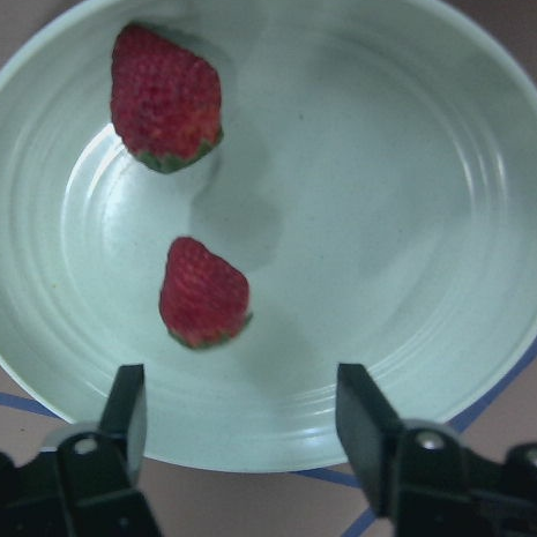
Question: Can you estimate how wide the strawberry at <164, 106> actually is? Tell me briefly.
Answer: Somewhere near 2.9 cm.

Question: Find the real distance, not the image one, between the strawberry at <164, 106> and the plate at <380, 185>. Tell me briefly.
Answer: ~7.7 cm

Question: Which is closer: the strawberry at <164, 106>, the plate at <380, 185>? Answer in a sentence.
Answer: Pretty sure it's the strawberry.

